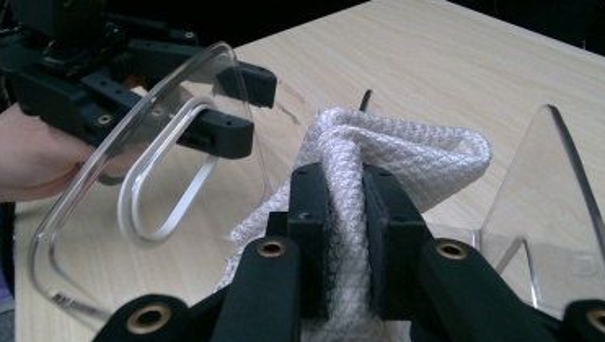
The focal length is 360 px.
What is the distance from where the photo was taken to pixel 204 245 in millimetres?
269

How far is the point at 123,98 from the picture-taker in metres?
0.172

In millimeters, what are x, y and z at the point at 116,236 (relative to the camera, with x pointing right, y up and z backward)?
(-148, -53, -281)

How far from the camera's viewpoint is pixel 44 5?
0.532 ft

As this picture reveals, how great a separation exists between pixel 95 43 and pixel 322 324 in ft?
0.633

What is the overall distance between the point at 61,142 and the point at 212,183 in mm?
133

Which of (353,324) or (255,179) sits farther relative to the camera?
(255,179)

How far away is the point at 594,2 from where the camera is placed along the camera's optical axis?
1.239m

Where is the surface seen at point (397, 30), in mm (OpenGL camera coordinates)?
(130, 194, -482)

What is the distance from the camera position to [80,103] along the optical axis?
6.49 inches

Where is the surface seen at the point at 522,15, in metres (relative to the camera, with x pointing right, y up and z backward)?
(0.859, 0.608, -1.360)

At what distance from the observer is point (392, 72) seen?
411 millimetres

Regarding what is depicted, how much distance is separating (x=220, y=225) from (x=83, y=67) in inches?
5.79

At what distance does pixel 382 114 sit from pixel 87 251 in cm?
28.8

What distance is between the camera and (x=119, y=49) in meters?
0.201

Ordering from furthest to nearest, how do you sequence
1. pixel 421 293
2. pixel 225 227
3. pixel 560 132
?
pixel 225 227 > pixel 560 132 > pixel 421 293

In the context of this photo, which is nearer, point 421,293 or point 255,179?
point 421,293

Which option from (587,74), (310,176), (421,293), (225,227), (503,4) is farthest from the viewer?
(503,4)

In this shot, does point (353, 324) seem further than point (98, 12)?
No

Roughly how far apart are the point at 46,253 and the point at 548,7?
5.490ft

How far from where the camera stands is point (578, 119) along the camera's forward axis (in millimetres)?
326

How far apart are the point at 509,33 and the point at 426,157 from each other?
44.8cm

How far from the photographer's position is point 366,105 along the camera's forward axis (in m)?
0.372
